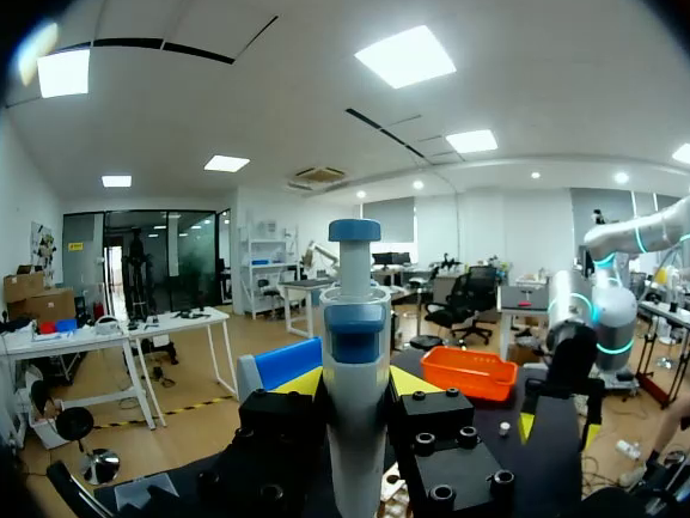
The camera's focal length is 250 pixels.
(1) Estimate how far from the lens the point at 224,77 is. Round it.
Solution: 1.5 m
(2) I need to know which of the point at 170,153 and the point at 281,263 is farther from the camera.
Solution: The point at 281,263
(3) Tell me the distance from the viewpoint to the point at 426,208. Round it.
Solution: 5.7 m
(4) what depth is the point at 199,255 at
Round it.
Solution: 5.3 m
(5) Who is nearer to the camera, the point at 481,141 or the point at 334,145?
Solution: The point at 481,141
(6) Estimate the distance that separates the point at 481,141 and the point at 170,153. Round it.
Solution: 4.2 m
